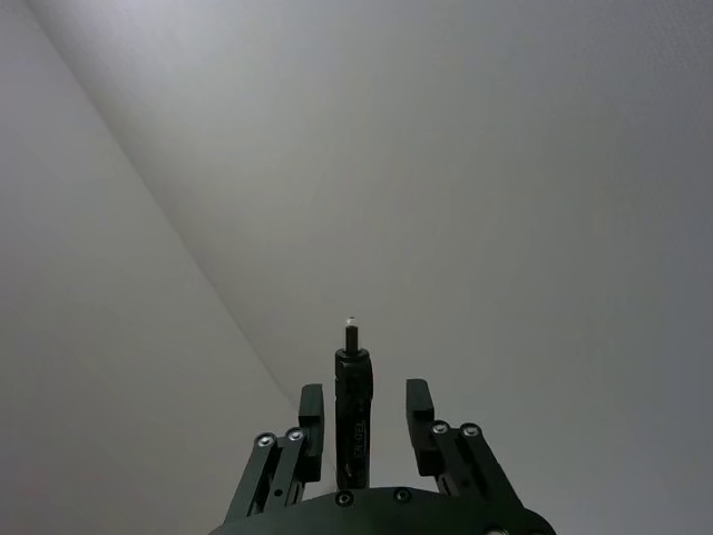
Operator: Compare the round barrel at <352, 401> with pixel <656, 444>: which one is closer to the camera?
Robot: the round barrel at <352, 401>
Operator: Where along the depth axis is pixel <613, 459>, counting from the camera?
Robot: 0.416m
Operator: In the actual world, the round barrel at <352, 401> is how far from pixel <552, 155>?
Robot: 0.262m
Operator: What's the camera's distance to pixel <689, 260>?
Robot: 0.299m
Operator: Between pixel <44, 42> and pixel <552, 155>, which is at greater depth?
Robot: pixel <44, 42>
